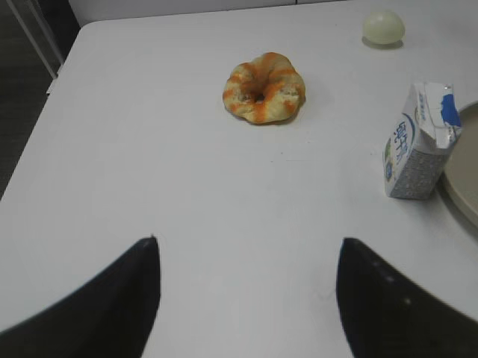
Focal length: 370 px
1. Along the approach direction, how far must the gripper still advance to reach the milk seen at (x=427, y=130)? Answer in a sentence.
Ignoring sideways offset, the milk seen at (x=427, y=130) is ahead of the fingertips along the tool axis by 0.184 metres.
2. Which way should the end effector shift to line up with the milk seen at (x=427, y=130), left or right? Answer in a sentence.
To center on the milk seen at (x=427, y=130), the arm must translate right.
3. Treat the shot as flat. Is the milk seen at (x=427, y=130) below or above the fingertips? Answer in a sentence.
In the shot, the milk seen at (x=427, y=130) is above the fingertips.
